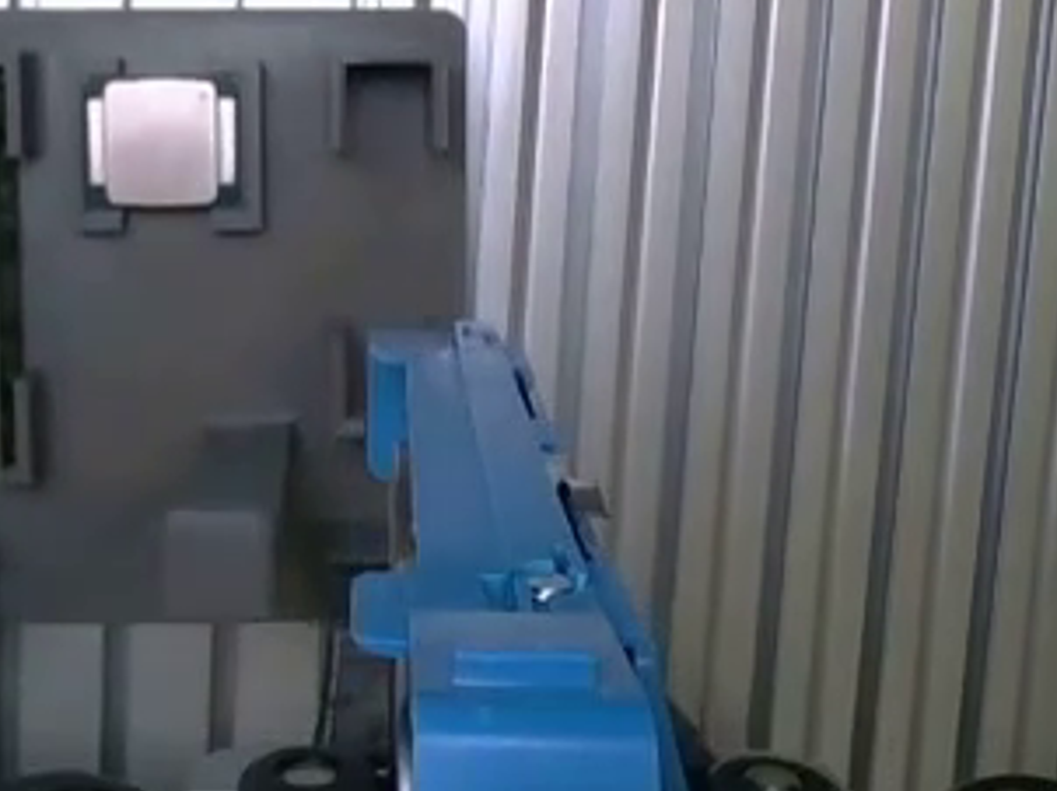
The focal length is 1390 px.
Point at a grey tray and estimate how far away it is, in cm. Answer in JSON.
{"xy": [162, 446], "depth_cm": 48.1}
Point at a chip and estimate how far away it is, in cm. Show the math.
Location: (162, 141)
Edge pixels: (85, 145), (236, 145)
Size in pixels = 236 - 85 = 151 px
Actual size ≈ 5.0 cm
Distance = focal length * actual size / size in pixels = 1390 * 5.0 / 151 = 46.0 cm
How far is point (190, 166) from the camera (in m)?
0.462
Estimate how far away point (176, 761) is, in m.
0.498
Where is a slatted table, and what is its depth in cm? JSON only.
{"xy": [925, 302], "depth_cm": 49.9}
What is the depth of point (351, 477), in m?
0.485
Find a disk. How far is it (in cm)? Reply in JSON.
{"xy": [477, 481], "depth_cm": 18.0}
